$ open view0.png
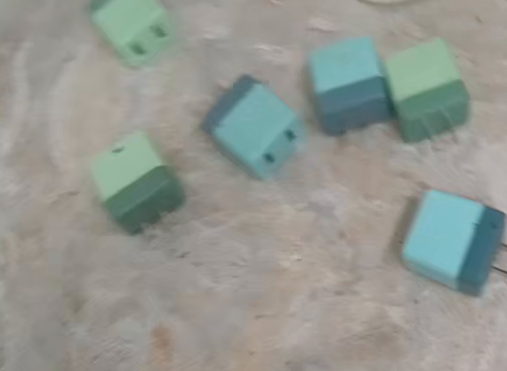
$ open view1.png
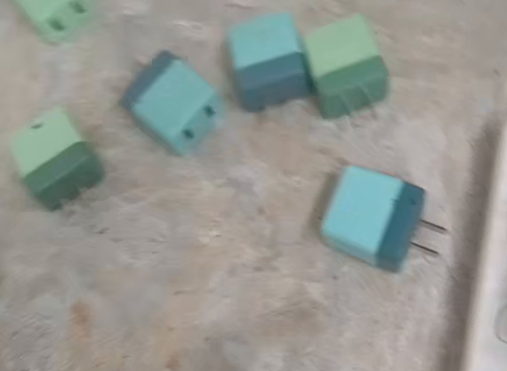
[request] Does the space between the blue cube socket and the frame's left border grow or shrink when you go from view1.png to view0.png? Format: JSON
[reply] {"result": "grow"}
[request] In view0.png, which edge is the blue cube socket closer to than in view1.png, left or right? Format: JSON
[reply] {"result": "right"}
